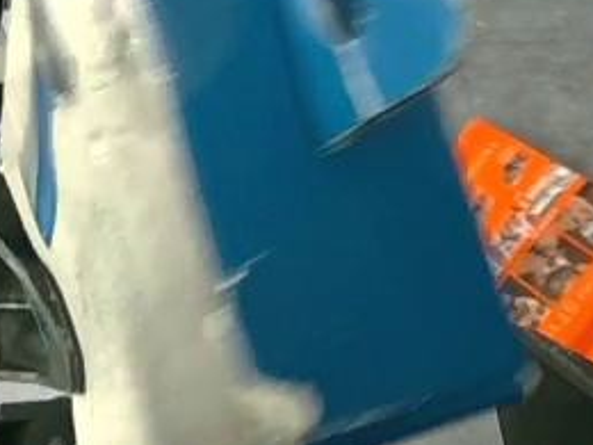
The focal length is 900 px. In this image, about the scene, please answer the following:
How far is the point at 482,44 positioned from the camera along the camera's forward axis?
0.649 m

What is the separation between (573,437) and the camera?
11.6cm

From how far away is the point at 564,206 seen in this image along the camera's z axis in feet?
1.562

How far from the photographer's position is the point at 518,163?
518 millimetres

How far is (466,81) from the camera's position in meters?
0.641

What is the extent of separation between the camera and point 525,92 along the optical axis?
1.929 ft

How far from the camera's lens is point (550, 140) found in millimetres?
547
